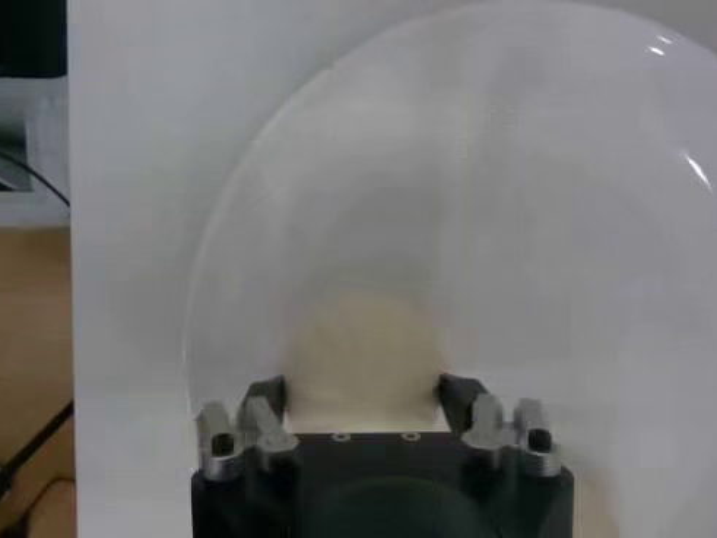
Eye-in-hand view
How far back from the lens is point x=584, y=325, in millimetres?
242 millimetres

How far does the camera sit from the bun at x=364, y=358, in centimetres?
24.1 centimetres

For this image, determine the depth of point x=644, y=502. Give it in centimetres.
25.0 centimetres

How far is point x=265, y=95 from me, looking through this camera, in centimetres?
22.9 centimetres

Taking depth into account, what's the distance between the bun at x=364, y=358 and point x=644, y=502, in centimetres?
16.4 centimetres

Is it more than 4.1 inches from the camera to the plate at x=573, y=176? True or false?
true

